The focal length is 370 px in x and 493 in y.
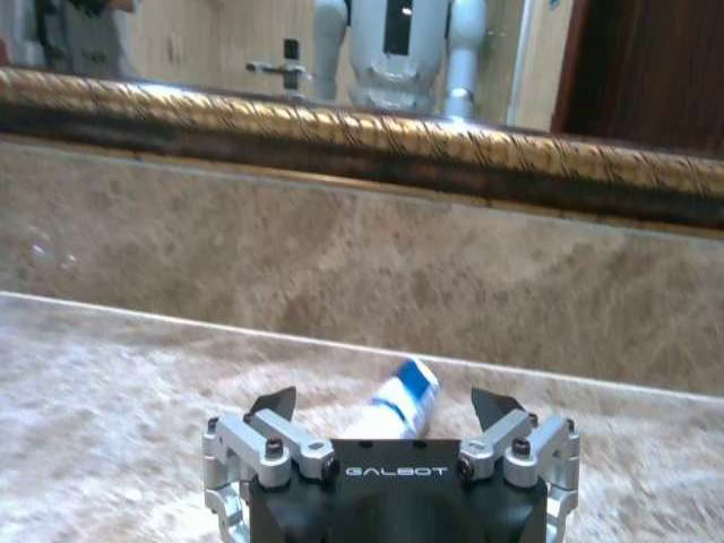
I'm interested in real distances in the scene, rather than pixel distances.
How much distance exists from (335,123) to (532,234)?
0.204 metres

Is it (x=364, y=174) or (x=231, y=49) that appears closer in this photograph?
(x=364, y=174)

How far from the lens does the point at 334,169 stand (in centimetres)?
35.4

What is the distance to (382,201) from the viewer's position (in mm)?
357

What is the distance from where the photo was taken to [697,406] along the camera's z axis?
1.198 ft

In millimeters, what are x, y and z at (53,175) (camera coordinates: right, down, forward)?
(-313, -77, 370)

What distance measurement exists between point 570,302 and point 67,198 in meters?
0.516

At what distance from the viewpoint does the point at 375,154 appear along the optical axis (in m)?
0.341

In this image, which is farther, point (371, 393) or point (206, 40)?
point (206, 40)

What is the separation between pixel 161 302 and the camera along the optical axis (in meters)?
0.393

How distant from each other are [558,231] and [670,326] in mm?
140

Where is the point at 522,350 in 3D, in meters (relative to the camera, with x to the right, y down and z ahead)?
(0.164, 0.056, 0.380)

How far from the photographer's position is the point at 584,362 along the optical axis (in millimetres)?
379

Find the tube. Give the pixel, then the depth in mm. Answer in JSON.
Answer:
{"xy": [405, 401], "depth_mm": 259}

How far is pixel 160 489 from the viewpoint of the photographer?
227 mm

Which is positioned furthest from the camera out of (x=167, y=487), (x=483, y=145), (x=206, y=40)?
(x=206, y=40)

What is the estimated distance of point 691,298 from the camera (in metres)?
0.358

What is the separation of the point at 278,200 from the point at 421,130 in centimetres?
14.6
